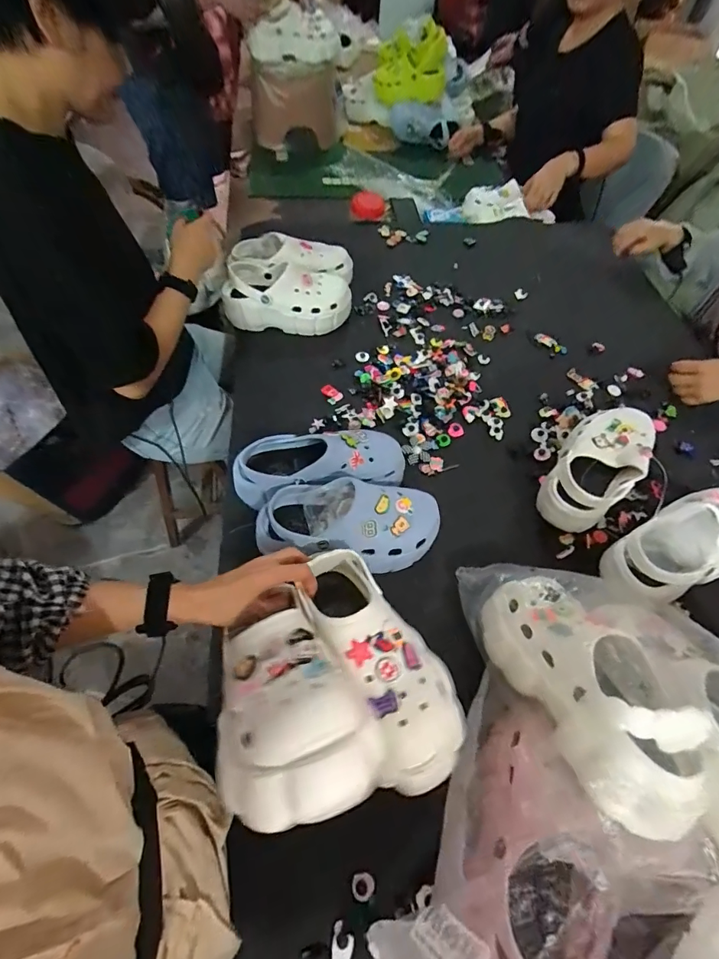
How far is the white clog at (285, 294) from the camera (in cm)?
87.1
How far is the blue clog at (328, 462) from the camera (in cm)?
65.3
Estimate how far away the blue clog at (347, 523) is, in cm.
60.5
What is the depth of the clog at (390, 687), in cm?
47.2
